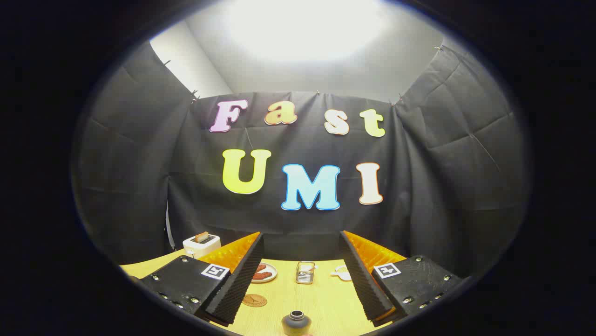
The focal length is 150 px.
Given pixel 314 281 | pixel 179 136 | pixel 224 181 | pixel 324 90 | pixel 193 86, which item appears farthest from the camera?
pixel 324 90

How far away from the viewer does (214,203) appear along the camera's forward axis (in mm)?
859

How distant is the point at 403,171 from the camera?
2.783 ft

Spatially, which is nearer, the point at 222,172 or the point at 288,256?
the point at 288,256

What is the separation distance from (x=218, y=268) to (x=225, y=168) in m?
0.956

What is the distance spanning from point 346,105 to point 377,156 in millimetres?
500

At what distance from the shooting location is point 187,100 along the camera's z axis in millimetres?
1041

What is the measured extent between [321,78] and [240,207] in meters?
2.501

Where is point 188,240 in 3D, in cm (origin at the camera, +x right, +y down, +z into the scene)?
(-52.7, 35.6, 49.8)

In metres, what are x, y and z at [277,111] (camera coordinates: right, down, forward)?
(-0.171, -0.509, 0.999)

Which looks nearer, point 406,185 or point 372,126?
point 406,185

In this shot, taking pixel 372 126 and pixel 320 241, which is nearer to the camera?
pixel 320 241

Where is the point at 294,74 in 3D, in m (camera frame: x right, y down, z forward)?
(-0.114, -1.925, 2.069)

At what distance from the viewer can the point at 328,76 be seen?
2.008 metres

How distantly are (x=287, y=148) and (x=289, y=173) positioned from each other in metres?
0.184

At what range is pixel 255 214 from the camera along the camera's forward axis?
0.838m

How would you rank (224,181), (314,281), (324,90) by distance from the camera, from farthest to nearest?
(324,90)
(224,181)
(314,281)

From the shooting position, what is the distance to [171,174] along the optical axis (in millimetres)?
911

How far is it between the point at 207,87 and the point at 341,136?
2.489m

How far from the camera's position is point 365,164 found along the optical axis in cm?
89.2

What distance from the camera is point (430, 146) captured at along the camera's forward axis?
679 mm

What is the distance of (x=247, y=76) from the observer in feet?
7.056

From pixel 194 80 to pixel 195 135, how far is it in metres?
1.602
